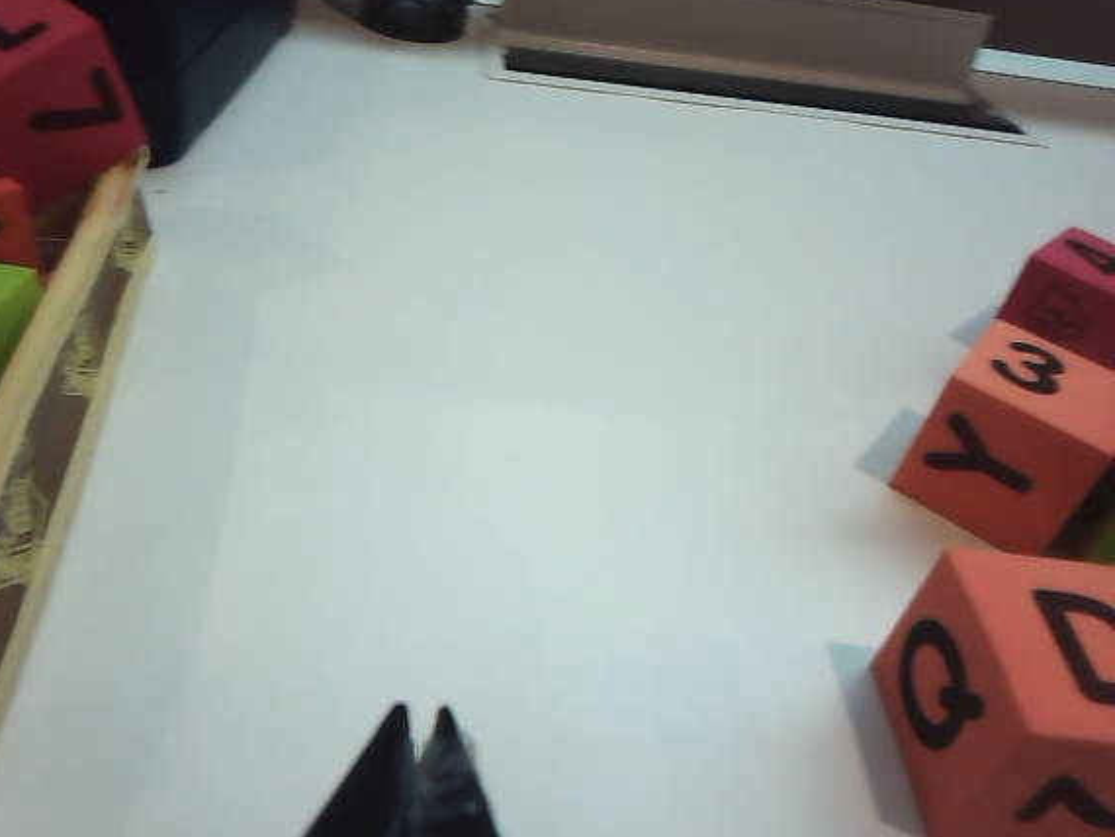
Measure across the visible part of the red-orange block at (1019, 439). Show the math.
Actual size ≈ 7.0 cm
Endpoints: (969, 528), (1070, 352)
Apparent size = √((1070 - 969)² + (528 - 352)²) = 203 px
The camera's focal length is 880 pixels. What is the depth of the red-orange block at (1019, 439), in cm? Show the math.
Depth = focal length · actual size / apparent size = 880 · 7.0 / 203 = 30.3 cm
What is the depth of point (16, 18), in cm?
28.9
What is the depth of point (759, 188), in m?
0.502
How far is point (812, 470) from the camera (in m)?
0.318
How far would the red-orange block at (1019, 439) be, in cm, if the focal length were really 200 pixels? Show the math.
Depth = focal length · actual size / apparent size = 200 · 7.0 / 203 = 6.9 cm
